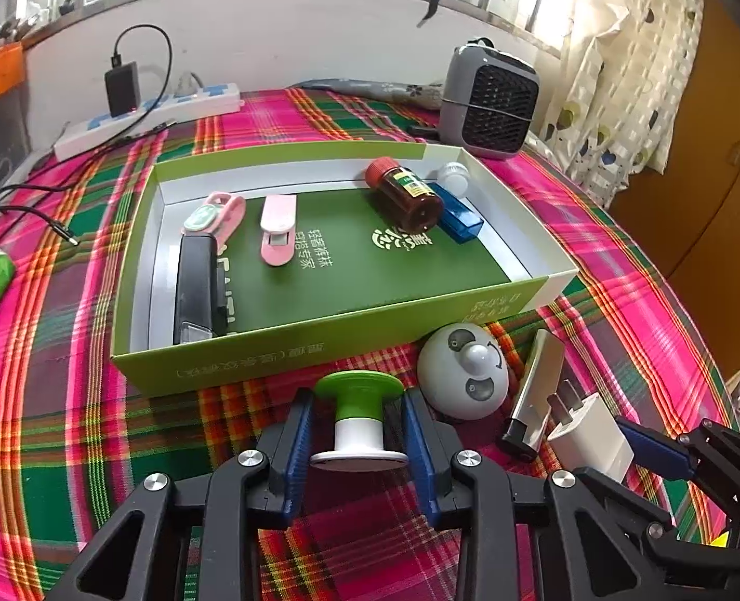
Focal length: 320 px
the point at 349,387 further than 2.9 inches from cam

Yes

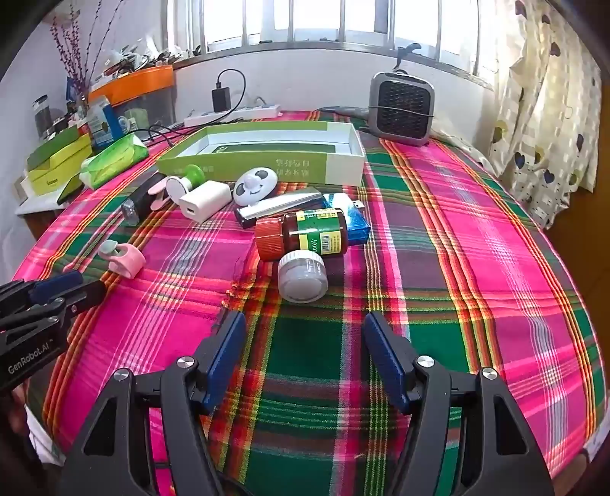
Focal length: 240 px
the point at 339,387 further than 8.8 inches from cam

No

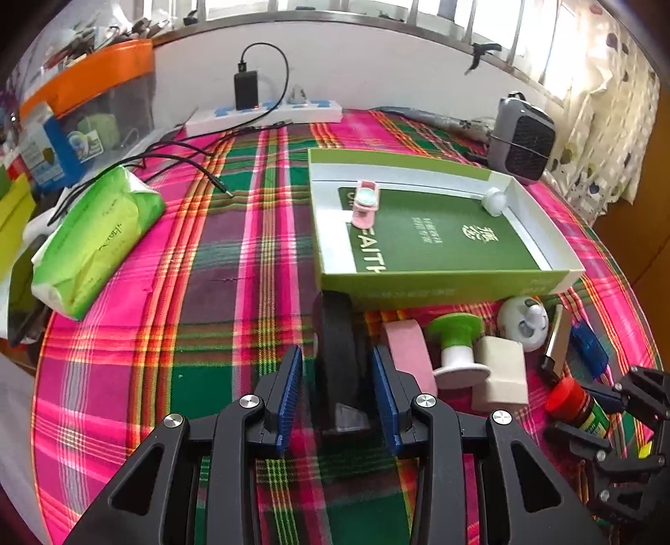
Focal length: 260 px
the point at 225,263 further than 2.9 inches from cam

Yes

